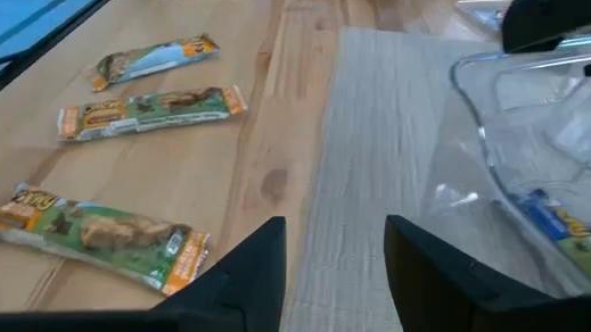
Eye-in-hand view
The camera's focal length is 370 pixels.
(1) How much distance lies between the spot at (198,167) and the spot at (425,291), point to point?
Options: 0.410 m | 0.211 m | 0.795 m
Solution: 0.211 m
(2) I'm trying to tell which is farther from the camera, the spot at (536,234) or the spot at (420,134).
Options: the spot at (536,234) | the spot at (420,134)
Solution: the spot at (420,134)
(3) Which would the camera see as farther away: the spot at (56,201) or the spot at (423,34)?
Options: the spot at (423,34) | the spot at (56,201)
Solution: the spot at (423,34)
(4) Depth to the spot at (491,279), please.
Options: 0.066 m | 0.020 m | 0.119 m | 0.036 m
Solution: 0.066 m
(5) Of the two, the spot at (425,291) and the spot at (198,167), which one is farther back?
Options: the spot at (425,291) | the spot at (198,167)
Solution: the spot at (198,167)
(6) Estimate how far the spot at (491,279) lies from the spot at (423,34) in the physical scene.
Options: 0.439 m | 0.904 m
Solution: 0.439 m
